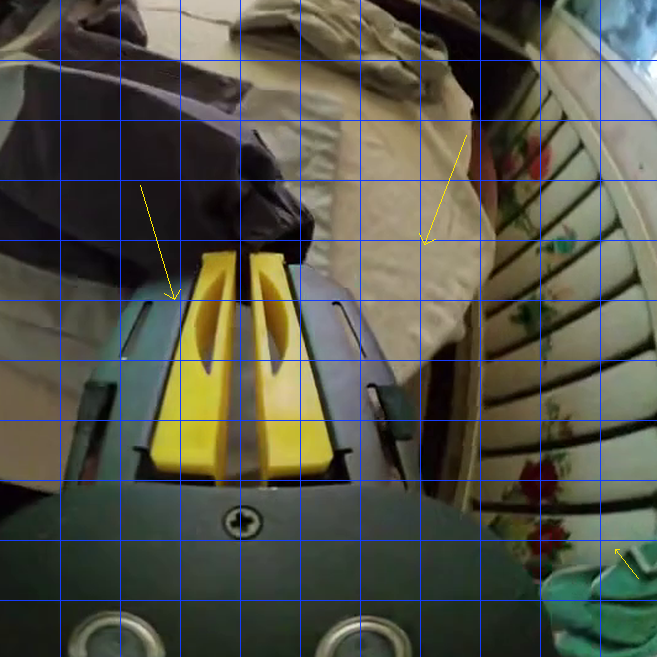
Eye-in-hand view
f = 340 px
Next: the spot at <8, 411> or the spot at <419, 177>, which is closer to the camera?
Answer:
the spot at <8, 411>
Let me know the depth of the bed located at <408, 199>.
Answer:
442 mm
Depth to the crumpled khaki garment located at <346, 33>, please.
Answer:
488 mm
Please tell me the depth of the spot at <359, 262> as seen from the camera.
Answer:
381 mm
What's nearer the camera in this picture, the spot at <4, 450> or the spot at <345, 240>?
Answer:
the spot at <4, 450>
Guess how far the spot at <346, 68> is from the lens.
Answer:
504 mm
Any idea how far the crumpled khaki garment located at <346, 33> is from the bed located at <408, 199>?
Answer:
364 mm
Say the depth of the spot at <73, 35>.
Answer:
285 mm
